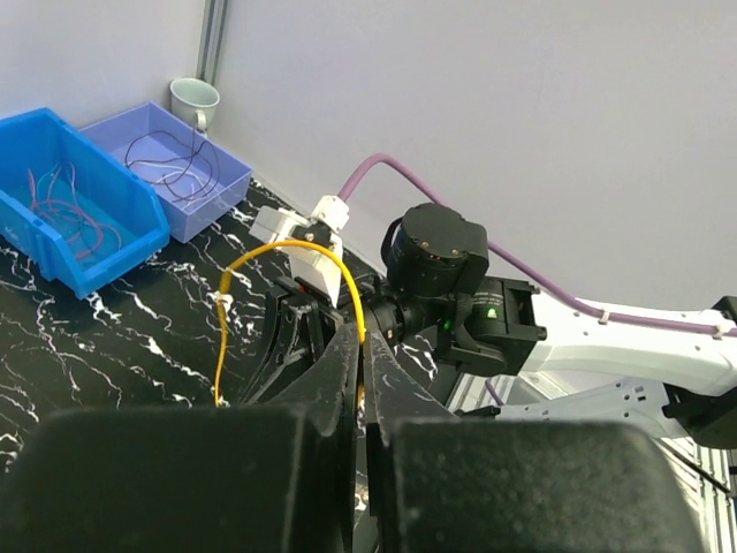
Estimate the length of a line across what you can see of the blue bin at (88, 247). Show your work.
Real span ≈ 16.9 cm
Opposite edges: (28, 253), (106, 153)
Span in pixels = sqrt((106 - 28)^2 + (253 - 153)^2) = 127 px
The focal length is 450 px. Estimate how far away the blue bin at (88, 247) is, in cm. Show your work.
Depth = focal length * real span / span in pixels = 450 * 16.9 / 127 = 59.9 cm
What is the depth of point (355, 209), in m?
0.875
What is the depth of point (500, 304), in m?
0.378
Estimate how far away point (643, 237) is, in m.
0.666
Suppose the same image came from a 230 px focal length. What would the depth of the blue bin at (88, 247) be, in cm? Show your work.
Depth = focal length * real span / span in pixels = 230 * 16.9 / 127 = 30.6 cm
